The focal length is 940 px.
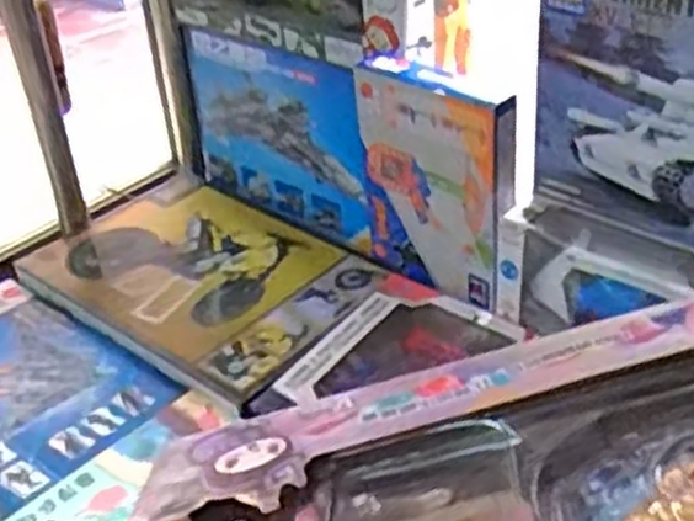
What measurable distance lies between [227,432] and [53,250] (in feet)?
3.536

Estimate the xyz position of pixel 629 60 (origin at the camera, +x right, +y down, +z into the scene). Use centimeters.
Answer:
(32.6, -23.1, 105.8)

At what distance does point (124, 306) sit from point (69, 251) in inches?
5.98

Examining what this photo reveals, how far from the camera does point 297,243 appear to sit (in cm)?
148.3

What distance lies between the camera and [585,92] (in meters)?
1.119

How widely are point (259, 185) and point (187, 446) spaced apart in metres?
1.154

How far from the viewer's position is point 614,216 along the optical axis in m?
1.197

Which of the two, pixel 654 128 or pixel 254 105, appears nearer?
pixel 654 128

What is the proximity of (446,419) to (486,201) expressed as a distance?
0.819 metres

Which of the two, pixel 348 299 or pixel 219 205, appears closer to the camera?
pixel 348 299

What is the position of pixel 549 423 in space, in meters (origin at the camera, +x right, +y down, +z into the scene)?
(0.090, 0.073, 0.416)

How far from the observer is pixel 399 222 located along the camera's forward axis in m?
1.361

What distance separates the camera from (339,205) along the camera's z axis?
4.951 ft

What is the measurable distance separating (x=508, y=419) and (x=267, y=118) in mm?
1167

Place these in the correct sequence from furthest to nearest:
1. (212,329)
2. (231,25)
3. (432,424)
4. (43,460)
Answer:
(231,25)
(212,329)
(43,460)
(432,424)

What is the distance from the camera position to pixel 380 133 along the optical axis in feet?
4.191

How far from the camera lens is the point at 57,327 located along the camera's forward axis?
1.370 m

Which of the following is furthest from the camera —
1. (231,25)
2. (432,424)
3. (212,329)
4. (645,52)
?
(231,25)

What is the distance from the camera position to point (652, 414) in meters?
0.401

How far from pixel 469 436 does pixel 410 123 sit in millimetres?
846

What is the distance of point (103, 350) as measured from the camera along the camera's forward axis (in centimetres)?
132.9

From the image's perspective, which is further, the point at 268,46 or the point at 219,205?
the point at 219,205

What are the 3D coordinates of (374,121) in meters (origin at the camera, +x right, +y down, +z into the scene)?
(0.038, -0.189, 1.275)
